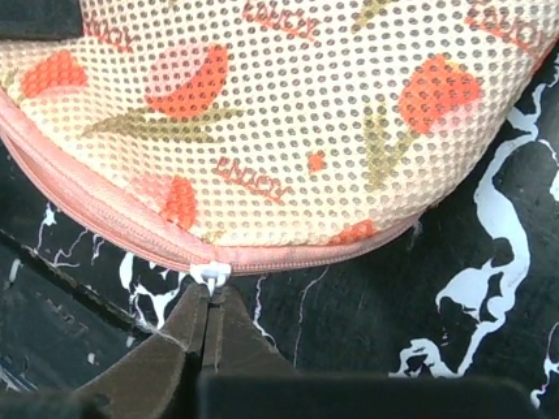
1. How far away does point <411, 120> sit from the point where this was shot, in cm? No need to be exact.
Point <411, 120> sits about 15 cm away.
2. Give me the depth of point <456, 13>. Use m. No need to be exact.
About 0.14 m from the camera.
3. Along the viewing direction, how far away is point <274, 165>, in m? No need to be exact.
0.15 m from the camera.
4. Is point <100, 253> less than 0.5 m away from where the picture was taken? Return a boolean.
true
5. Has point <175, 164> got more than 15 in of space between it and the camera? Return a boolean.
false
